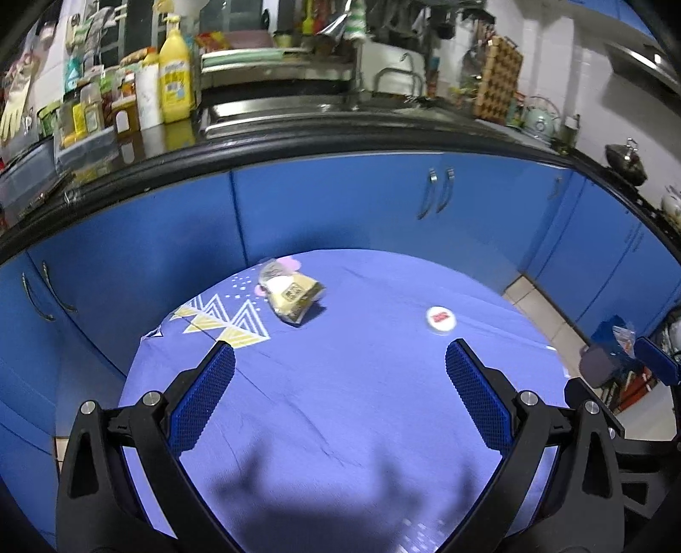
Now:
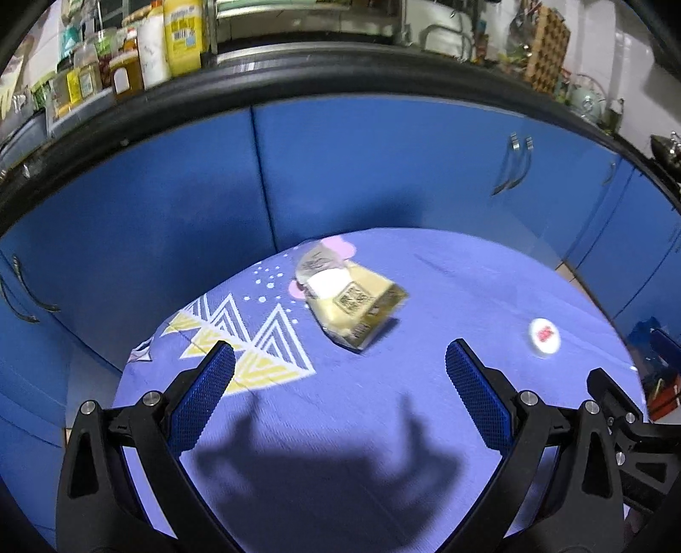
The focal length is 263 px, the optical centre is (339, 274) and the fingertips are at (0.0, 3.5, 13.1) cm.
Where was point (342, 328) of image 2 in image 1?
[286, 310]
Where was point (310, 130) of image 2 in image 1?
[271, 183]
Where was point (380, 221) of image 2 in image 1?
[321, 244]
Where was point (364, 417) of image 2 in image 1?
[301, 365]
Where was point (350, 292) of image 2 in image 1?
[292, 289]
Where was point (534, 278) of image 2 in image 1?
[440, 280]
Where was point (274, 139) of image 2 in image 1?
[246, 190]
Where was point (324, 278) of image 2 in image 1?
[276, 281]
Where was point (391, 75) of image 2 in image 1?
[339, 141]
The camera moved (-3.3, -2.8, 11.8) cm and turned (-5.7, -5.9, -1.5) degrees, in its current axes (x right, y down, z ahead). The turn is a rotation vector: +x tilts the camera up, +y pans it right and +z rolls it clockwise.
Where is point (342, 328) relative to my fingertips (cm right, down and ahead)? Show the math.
Same point in image 1: (286, 310)
Lens distortion: small
With the camera's turn undone = (286, 310) rotated by (5.7, 5.9, 1.5) degrees = (313, 282)
Shift in y = 282 − 328 = -46 px
Pixels from centre = 282 − 274 = 8 px
Depth = (focal length × move down − pixels from centre × move ahead) / shift = (263 × (-2.8) − 8 × 11.8) / (-46) = (-736.4 − 94.4) / (-46) = -830.8 / (-46) = 18.1 cm
Right of the camera = (x − centre x) × depth / focal length = (342 − 339) × 18.1 / 263 = 0.2 cm
Down from the camera = (y − centre y) × depth / focal length = (328 − 274) × 18.1 / 263 = 3.7 cm
Offset = (right, down, depth) − fingertips = (0.2, 3.7, 18.1) − (0.0, 3.5, 13.1) = (0.2, 0.2, 5.0) cm
Would the fingertips close on that exact spot? no
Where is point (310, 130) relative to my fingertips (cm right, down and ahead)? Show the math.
Same point in image 1: (271, 183)
Lens distortion: too large to triangulate
Estimated depth ≈ 20.8 cm
Right of the camera ≈ -2.6 cm
Down from the camera ≈ -12.7 cm
Offset = (right, down, depth) − fingertips = (-2.6, -12.7, 20.8) − (0.0, 3.5, 13.1) = (-2.6, -16.2, 7.7) cm
Would the fingertips close on that exact spot? no
